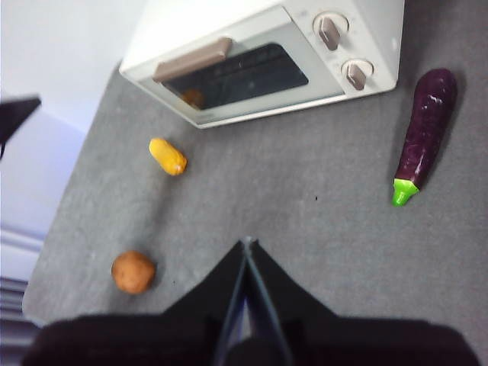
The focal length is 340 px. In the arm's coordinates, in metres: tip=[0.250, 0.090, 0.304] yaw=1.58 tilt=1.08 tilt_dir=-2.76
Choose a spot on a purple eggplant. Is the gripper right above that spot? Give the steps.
Purple eggplant: at (436, 91)
Spot straight below the gripper: (416, 348)
Error right in the picture: about 0.095 m
Error up in the picture: about 0.245 m
Picture right, in the arm's axes = (cos(yaw), sin(yaw)) = (cos(1.58), sin(1.58)) = (-0.009, 1.000)
Picture up, in the arm's axes = (-sin(yaw), cos(yaw)) = (-1.000, -0.009)
Move = error right * picture right + error up * picture up = 0.095 * (-0.009, 1.000) + 0.245 * (-1.000, -0.009) = (-0.246, 0.093) m
New position = tip + move = (0.250, 0.090) + (-0.246, 0.093) = (0.004, 0.183) m
Length of the move = sqrt((-0.246)^2 + 0.093^2) = 0.263 m
Lined up (within 0.02 m)? 0.263 >= 0.02, so no
